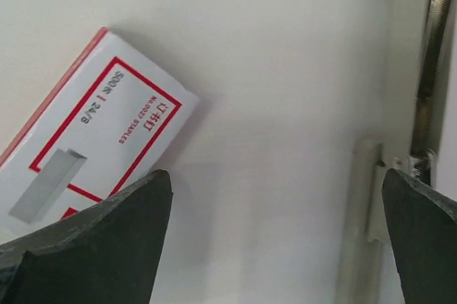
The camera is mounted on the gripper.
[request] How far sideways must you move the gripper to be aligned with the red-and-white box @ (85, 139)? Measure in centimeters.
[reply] 7 cm left
